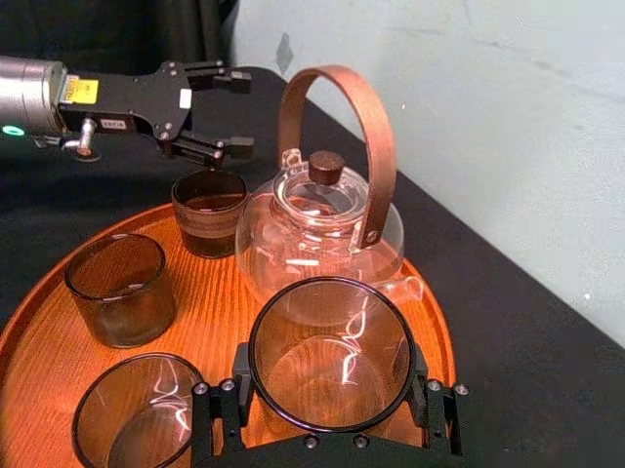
the depth at pixel (47, 47)? Answer: The depth is 74.7 centimeters.
the depth at pixel (43, 48)? Answer: The depth is 74.5 centimeters.
the depth at pixel (491, 74)? Answer: The depth is 37.6 centimeters.
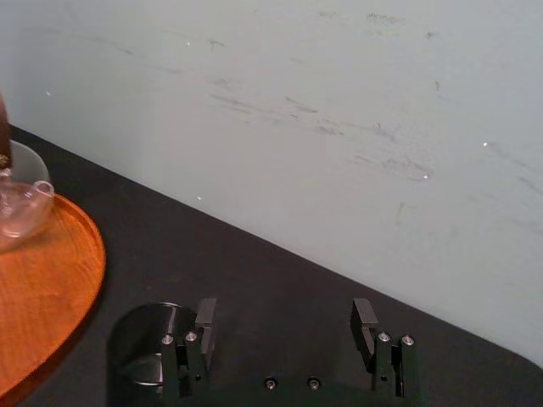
the depth at pixel (347, 258)? Answer: The depth is 42.9 centimeters.
the depth at pixel (503, 365)? Answer: The depth is 35.6 centimeters.
the depth at pixel (308, 112)? Answer: The depth is 37.9 centimeters.
